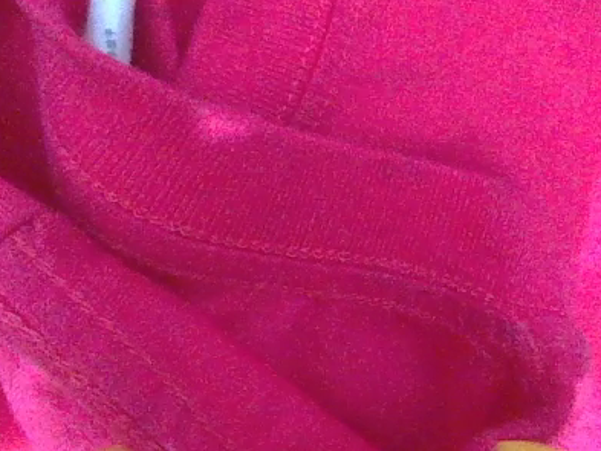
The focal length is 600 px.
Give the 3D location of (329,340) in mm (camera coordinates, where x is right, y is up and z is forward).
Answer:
(5, -20, 106)

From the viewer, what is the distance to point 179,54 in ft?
0.350

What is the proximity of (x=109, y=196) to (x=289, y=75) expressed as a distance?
36 millimetres

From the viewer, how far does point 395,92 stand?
0.355 ft

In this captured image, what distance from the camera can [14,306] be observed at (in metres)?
0.089

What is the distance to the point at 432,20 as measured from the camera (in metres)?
0.106

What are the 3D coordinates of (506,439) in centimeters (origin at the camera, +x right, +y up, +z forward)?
(3.3, -3.4, 9.2)

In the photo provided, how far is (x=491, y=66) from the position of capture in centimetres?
10.8

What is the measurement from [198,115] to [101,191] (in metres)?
0.019

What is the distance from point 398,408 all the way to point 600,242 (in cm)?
5.3

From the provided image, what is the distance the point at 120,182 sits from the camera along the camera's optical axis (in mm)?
94

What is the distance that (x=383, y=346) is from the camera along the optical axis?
10.6 centimetres

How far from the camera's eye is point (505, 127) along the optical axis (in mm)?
109

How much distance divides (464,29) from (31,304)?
3.34 inches

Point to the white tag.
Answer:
[110,8]
